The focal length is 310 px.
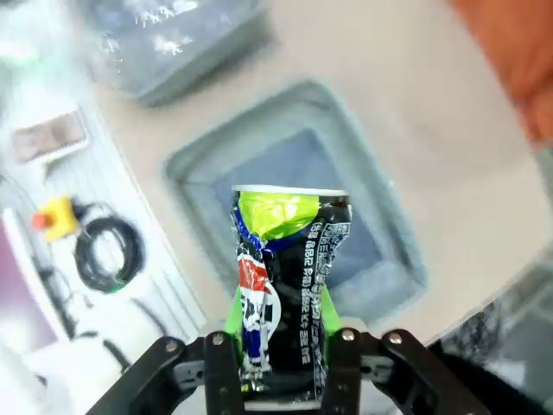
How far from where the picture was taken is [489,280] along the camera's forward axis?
41.0 centimetres

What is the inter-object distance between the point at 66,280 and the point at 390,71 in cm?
73.1

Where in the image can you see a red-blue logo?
(253, 275)

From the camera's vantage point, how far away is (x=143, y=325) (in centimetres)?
50.7

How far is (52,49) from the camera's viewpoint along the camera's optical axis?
547mm

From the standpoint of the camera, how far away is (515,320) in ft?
4.145

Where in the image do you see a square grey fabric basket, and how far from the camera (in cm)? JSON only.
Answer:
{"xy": [381, 259], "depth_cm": 40.2}

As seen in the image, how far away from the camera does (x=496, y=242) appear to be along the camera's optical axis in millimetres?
408

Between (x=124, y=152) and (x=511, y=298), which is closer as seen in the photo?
(x=124, y=152)

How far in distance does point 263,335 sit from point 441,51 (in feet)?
1.639

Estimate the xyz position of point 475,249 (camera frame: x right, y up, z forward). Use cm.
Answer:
(30.7, -5.6, 40.9)

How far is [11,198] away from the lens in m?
0.557

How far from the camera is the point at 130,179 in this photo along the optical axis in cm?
55.8

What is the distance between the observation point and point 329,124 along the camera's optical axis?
0.392 m

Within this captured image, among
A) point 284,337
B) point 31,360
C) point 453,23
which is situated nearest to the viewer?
point 284,337

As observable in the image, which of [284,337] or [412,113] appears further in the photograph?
[412,113]

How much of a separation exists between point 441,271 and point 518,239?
163 mm

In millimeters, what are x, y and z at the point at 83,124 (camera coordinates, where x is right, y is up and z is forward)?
(-408, 188, 554)

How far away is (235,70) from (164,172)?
0.613ft
